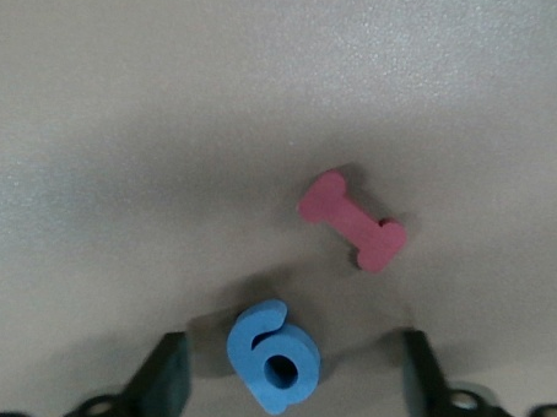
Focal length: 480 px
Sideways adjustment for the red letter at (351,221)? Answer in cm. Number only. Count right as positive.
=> 2
